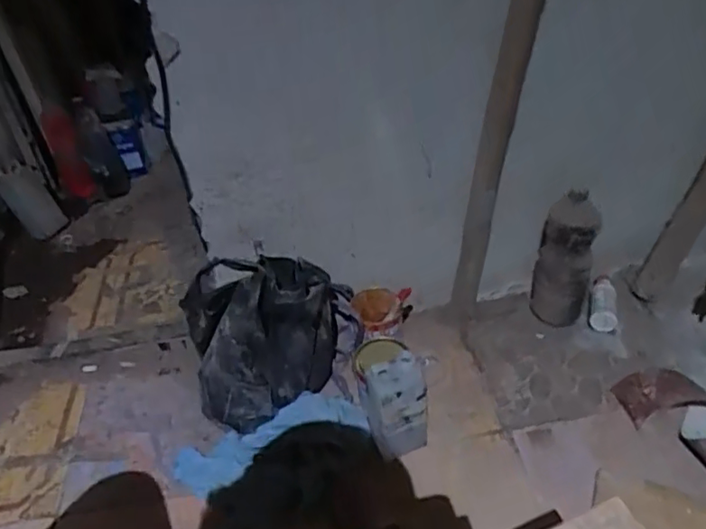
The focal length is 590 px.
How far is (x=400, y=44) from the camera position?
2.354ft

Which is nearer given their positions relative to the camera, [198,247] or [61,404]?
[61,404]

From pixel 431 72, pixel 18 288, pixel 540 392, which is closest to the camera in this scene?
pixel 431 72

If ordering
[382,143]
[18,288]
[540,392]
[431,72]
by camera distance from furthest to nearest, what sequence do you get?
[18,288] > [540,392] > [382,143] > [431,72]

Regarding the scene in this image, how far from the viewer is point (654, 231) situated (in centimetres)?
123.2

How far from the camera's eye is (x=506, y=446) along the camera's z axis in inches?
41.44

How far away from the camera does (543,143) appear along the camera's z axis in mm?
1073

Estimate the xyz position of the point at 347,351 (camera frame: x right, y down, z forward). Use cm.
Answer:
(-1.2, 18.1, 123.0)

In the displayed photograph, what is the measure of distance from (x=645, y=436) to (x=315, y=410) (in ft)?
1.868

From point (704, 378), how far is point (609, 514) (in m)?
0.730

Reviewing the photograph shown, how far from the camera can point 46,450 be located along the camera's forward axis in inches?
43.78

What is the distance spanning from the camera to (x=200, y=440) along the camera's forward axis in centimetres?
112.4

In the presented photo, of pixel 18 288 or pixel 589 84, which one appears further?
pixel 18 288

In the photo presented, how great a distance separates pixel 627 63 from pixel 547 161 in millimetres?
209

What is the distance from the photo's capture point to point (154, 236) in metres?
1.615

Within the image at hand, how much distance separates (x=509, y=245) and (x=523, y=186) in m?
0.146

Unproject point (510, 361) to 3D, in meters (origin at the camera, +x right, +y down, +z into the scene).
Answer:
(0.317, 0.195, 1.190)

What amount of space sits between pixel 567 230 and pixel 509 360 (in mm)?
283

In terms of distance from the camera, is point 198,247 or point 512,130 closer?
point 512,130

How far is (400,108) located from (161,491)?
0.761 m

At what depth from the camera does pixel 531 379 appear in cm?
115.6

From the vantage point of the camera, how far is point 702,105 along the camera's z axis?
112.1 cm

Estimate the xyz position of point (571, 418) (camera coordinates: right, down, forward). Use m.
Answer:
(0.401, 0.283, 1.090)
